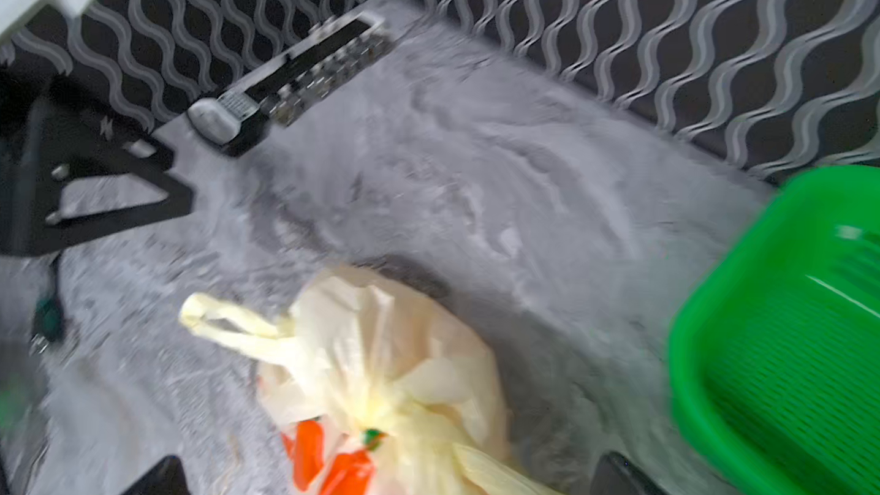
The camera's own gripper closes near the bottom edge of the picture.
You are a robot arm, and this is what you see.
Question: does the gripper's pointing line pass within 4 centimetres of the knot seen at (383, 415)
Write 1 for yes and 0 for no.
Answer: 0

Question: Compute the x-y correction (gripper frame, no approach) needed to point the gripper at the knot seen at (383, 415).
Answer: 0.7 centimetres to the left, then 6.5 centimetres down

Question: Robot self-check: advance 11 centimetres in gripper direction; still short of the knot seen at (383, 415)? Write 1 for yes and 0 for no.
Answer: 0

